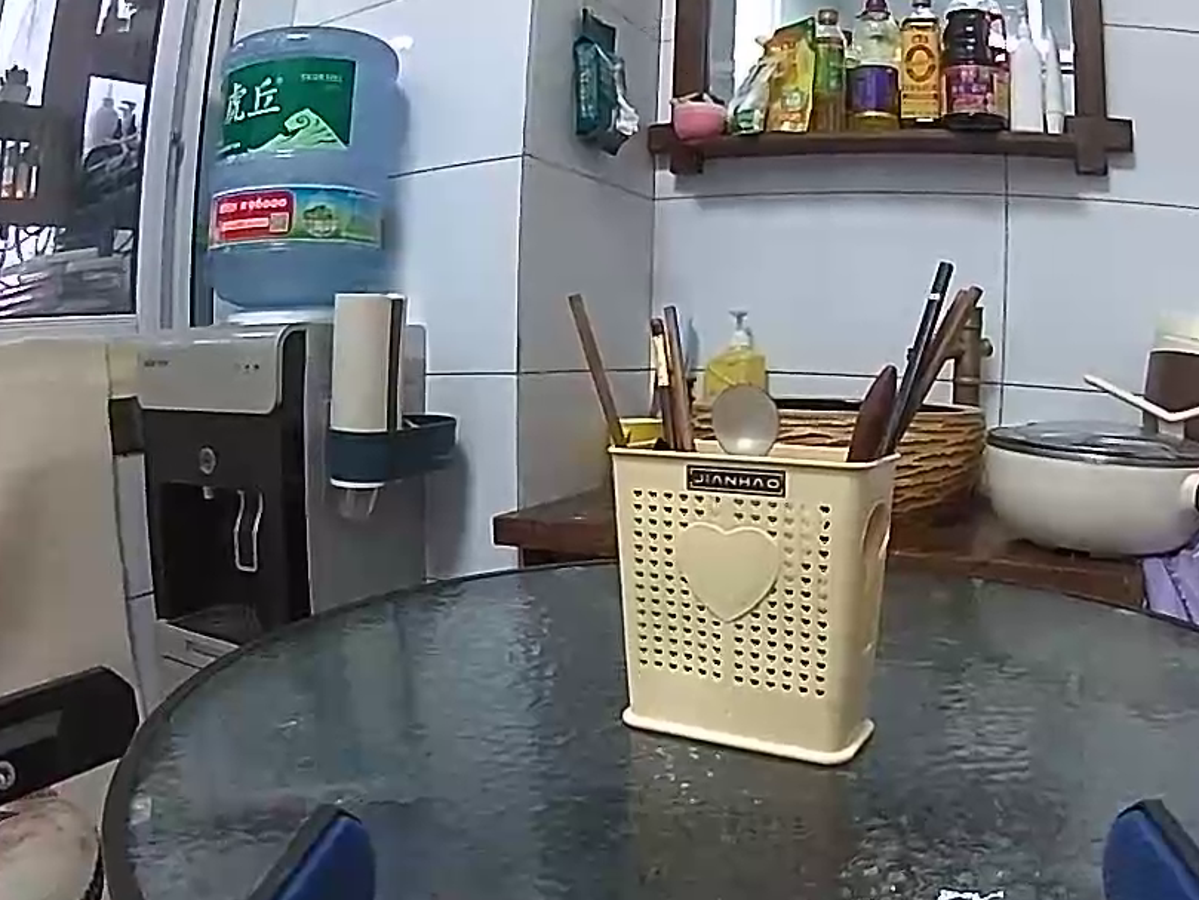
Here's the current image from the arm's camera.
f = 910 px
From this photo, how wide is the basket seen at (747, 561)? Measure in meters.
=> 0.138
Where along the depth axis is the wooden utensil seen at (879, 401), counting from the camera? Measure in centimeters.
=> 42.9
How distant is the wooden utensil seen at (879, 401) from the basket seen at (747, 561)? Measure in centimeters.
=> 10.4
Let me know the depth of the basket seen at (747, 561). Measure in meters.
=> 0.459
